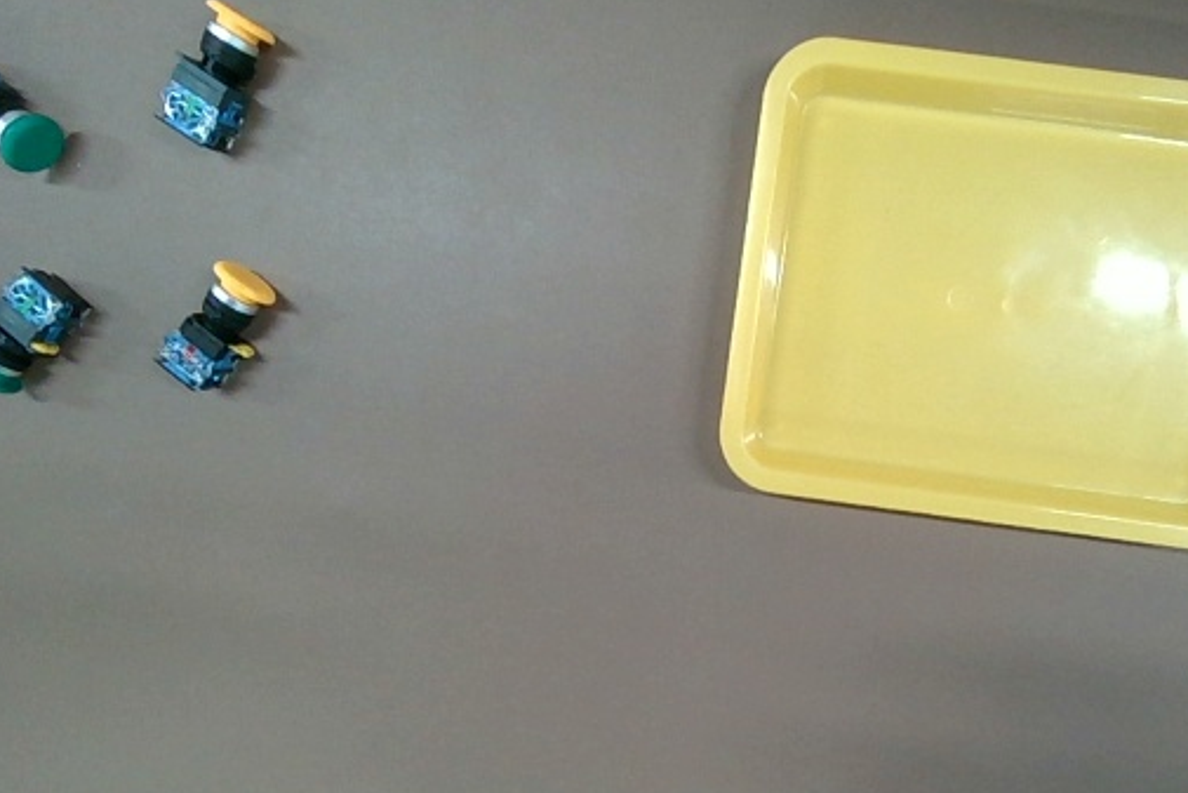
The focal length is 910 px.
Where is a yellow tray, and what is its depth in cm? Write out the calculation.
Location: (1033, 292)
Endpoints: (1002, 524), (1060, 66)
Apparent span = sqrt((1060 - 1002)^2 + (524 - 66)^2) = 462 px
True span: about 26.6 cm
Distance from the camera = focal length * true span / apparent span = 910 * 26.6 / 462 = 52.4 cm
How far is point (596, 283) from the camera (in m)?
0.57
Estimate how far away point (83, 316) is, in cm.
59.3
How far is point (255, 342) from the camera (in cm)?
59.0
